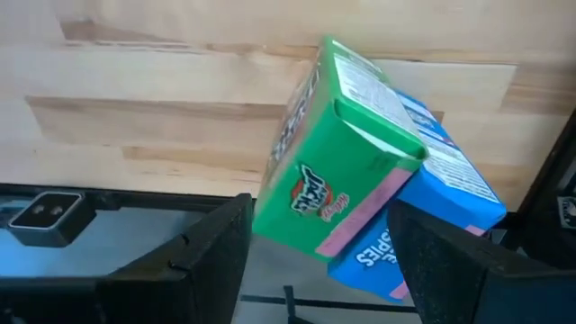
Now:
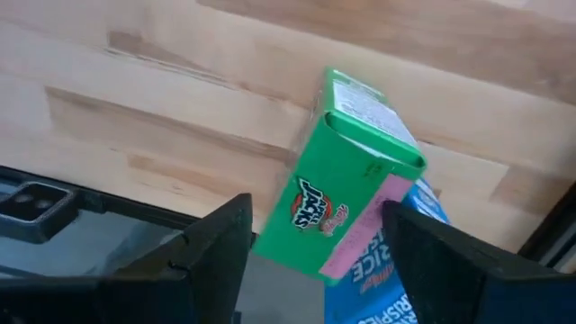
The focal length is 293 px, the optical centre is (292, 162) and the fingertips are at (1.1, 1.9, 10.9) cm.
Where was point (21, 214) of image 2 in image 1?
[39, 223]
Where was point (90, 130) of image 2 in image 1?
[79, 131]
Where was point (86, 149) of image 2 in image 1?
[82, 151]
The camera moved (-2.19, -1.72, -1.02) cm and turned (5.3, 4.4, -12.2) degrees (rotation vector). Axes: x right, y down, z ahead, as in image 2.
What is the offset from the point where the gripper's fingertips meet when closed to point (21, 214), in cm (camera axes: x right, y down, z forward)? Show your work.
In image 1: (39, 223)
Lens distortion: small
Without the rotation = (39, 223) rotated by (-5.3, -4.4, 12.2) degrees = (-19, 194)
Shift in x = -19 - 21 = -40 px
Pixels from centre = -19 - 292 = -311 px
Depth = (focal length * move right - pixels from centre * move ahead) / shift = (293 * (-2.19) - (-311) * (-1.02)) / (-40) = (-641.67 - 317.22) / (-40) = -958.89 / (-40) = 24.0 cm
Right of the camera: about -22.6 cm
Down from the camera: about 4.3 cm
Offset = (right, down, depth) - fingertips = (-22.6, 4.3, 24.0) - (1.1, 1.9, 10.9) = (-23.7, 2.4, 13.1) cm
Between the fingers? no
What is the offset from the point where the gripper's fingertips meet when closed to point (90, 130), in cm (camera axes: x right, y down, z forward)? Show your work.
In image 1: (79, 131)
Lens distortion: small
Without the rotation = (79, 131) rotated by (-5.3, -4.4, 12.2) degrees = (55, 108)
Shift in x = 55 - 90 = -35 px
Pixels from centre = 55 - 292 = -237 px
Depth = (focal length * move right - pixels from centre * move ahead) / shift = (293 * (-2.19) - (-237) * (-1.02)) / (-35) = (-641.67 - 241.74) / (-35) = -883.41 / (-35) = 25.2 cm
Right of the camera: about -17.6 cm
Down from the camera: about -2.8 cm
Offset = (right, down, depth) - fingertips = (-17.6, -2.8, 25.2) - (1.1, 1.9, 10.9) = (-18.7, -4.7, 14.3) cm
Between the fingers? no
